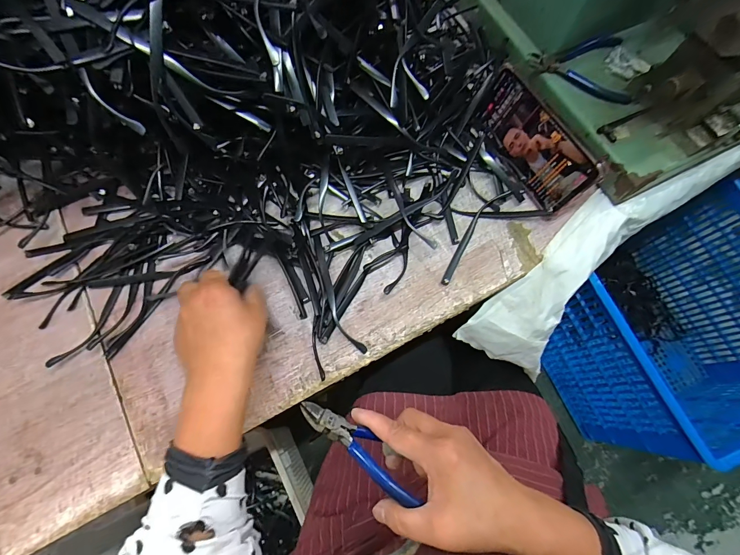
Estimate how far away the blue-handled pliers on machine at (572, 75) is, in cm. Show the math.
Edges: (532, 54), (632, 101)
Real span ~ 13.1 cm
Span in pixels = sqrt((632 - 532)**2 + (101 - 54)**2) = 110 px
Focal length ~ 360 px
Distance = focal length * real span / span in pixels = 360 * 13.1 / 110 = 42.9 cm
